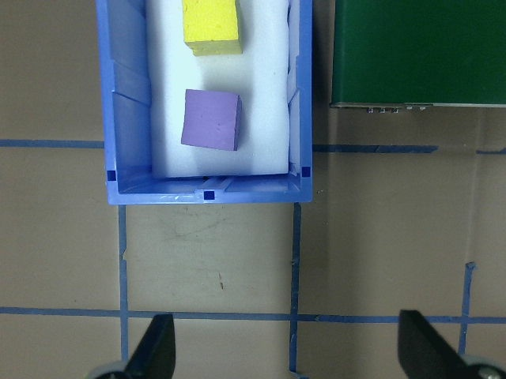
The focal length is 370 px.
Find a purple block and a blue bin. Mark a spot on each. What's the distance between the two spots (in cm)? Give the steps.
Purple block: pixel (211, 110), depth ≈ 39.2 cm
Blue bin: pixel (132, 185), depth ≈ 39.3 cm
Difference in the image plane ≈ 11.6 cm
Depth difference = 39.3 − 39.2 = 0.1 cm
Straight-line distance = √(difference in the image plane² + depth difference²) = √(11.6² + 0.1²) = 11.6 cm
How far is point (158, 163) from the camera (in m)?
0.456
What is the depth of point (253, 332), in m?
0.516
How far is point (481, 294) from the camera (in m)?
0.503
